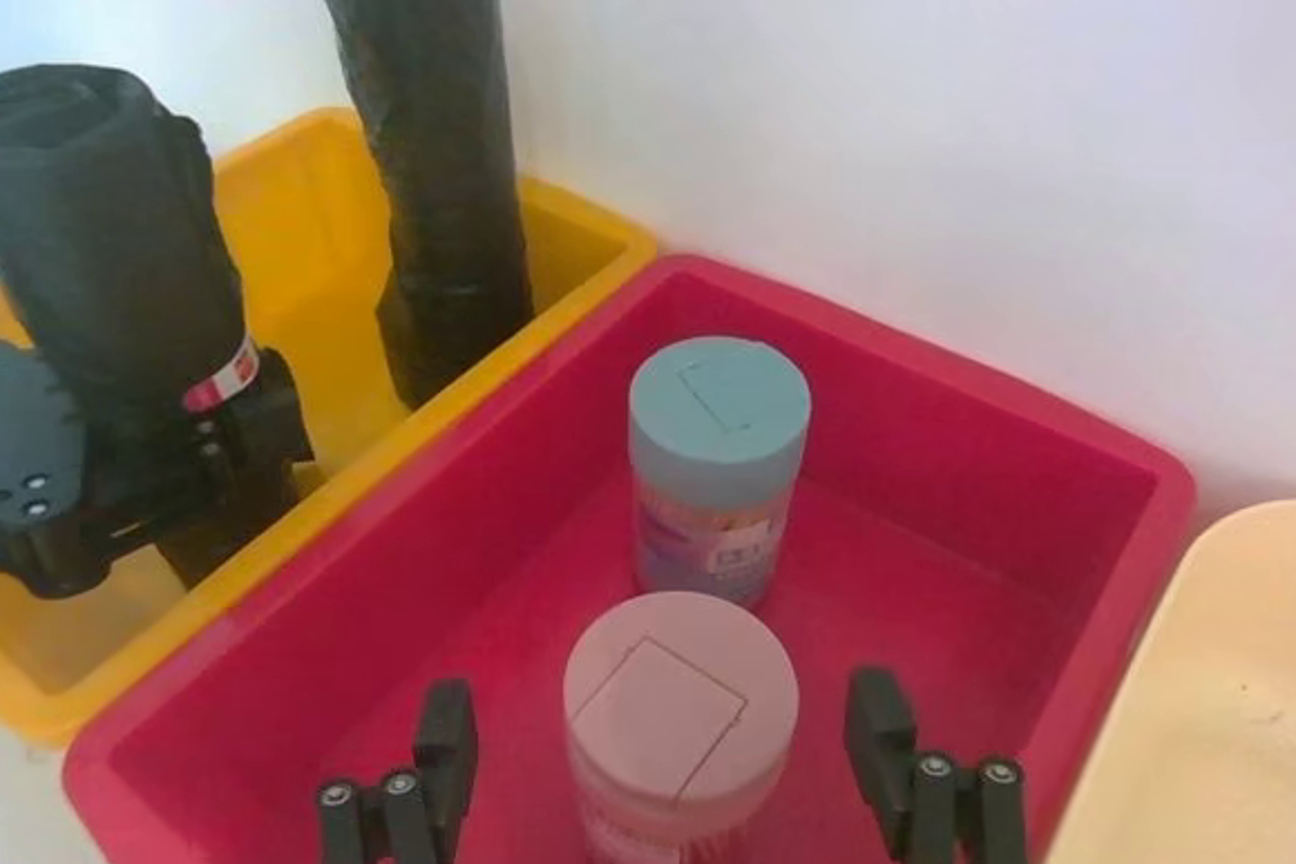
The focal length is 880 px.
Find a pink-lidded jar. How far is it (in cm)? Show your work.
Location: (678, 740)
Edge pixels: (566, 734), (794, 734)
Span in pixels = 794 − 566 = 228 px
Real span ≈ 4.5 cm
Depth = focal length × real span ÷ span in pixels = 880 × 4.5 ÷ 228 = 17.4 cm
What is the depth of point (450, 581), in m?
0.268
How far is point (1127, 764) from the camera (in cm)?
25.4
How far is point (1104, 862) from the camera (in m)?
0.239
